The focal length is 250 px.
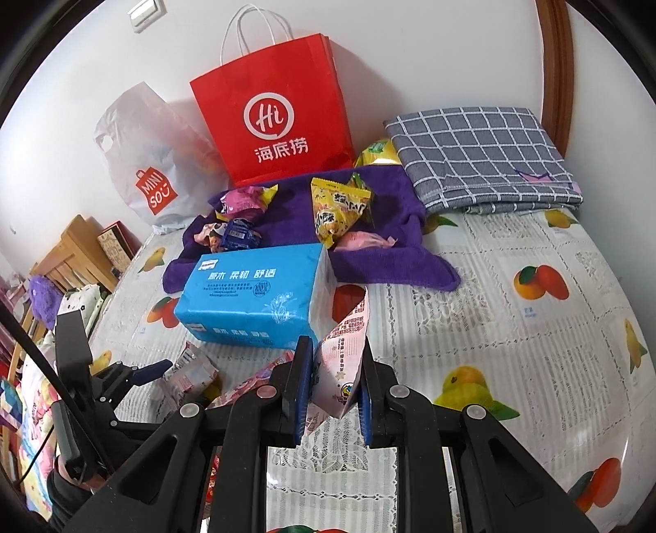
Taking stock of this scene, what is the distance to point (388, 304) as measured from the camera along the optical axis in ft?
0.808

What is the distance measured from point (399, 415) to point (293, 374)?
0.041 metres

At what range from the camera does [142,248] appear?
0.472 m

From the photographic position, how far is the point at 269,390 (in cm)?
7.9

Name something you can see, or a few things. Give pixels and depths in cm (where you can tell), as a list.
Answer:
- red paper bag (279, 107): 31.8 cm
- purple towel (381, 230)
- folded grey checked cloth (480, 156): 33.5 cm
- white Miniso bag (156, 164): 34.2 cm
- blue tissue pack (254, 295): 20.9 cm
- pink snack packet (345, 361): 9.3 cm

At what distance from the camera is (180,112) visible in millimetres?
385

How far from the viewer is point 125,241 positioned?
65.5 cm

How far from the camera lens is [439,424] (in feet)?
0.212

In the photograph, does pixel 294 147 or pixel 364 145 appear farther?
pixel 364 145

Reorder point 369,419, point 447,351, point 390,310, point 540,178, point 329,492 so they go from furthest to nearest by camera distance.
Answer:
point 540,178
point 390,310
point 447,351
point 329,492
point 369,419

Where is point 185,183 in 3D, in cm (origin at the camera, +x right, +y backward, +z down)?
(-27.6, -39.0, -17.8)

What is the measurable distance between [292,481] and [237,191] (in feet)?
1.264

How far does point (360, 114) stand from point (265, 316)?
0.421 metres

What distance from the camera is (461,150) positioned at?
345mm

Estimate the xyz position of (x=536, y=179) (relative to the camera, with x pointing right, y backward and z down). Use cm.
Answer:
(33.5, -29.1, -16.3)

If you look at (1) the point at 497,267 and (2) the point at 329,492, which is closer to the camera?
(2) the point at 329,492

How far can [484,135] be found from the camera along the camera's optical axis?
344 mm

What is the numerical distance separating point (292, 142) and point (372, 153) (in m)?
0.136
